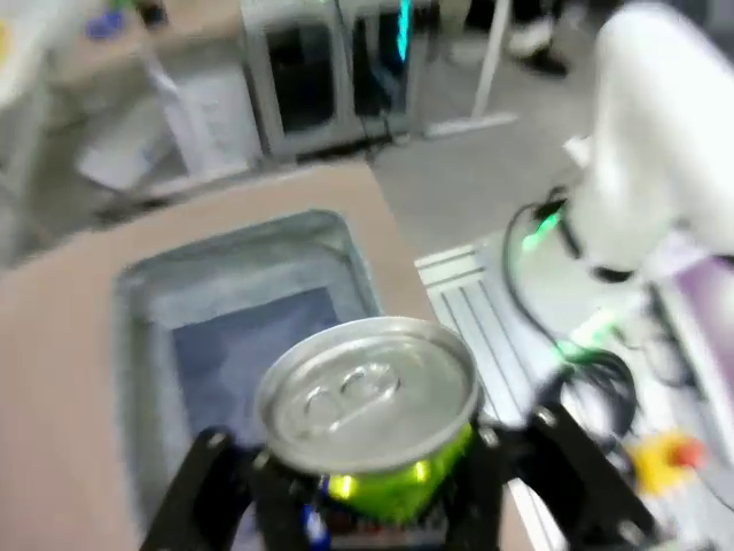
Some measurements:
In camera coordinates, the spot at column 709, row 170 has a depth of 21.6 centimetres.
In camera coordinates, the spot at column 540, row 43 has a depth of 188.9 centimetres.
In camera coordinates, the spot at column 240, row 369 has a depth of 35.6 centimetres.
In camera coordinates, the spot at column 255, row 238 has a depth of 35.5 centimetres.
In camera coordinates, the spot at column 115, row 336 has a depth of 29.2 centimetres.
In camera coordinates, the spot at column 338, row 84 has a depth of 132.7 centimetres.
